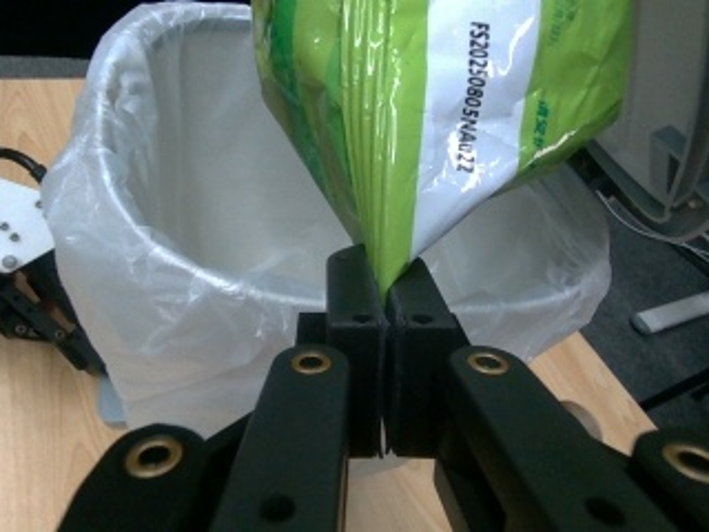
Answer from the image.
Input: Would you say the thin translucent liner located at (185, 200) sits under 5 in away from the camera? (yes/no)
Output: no
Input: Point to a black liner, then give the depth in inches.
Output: This image doesn't seem to have a black liner in it.
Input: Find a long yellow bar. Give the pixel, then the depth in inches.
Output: No long yellow bar in view, so I can't say.
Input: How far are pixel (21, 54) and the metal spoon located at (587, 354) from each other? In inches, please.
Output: There isn't a metal spoon in this view.
